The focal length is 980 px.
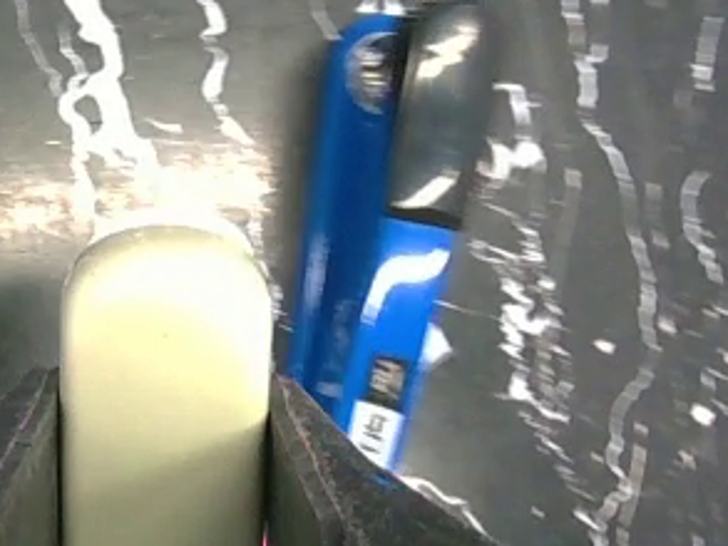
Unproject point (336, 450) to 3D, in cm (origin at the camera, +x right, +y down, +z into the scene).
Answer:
(-0.3, 2.0, 10.9)

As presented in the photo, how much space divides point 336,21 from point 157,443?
0.230m

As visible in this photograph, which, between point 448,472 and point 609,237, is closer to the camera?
point 448,472

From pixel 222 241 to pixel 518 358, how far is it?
239mm

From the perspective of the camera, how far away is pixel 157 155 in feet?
0.994

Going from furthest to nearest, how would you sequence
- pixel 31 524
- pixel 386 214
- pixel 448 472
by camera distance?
pixel 448 472 > pixel 386 214 > pixel 31 524

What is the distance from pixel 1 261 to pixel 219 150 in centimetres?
7.8

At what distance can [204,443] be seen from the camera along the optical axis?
12.6 cm

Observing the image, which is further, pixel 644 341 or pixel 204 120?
pixel 644 341

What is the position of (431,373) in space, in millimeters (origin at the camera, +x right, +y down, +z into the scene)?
(22, 34, 341)

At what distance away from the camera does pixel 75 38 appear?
0.293 metres

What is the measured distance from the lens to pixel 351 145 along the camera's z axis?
12.17 inches

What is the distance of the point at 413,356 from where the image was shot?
0.952ft

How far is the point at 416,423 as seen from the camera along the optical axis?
1.111 feet

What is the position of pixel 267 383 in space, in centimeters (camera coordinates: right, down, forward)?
(-1.3, 1.5, 13.3)

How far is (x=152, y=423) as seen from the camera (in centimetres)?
12.4

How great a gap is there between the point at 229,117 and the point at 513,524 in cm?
17.2

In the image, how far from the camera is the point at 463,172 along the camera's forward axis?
282mm

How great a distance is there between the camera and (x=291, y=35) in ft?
1.055

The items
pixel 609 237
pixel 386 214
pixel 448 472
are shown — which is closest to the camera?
pixel 386 214

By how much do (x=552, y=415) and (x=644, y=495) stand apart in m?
0.048

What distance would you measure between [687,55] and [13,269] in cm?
25.5

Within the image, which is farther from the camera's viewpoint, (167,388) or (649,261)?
(649,261)
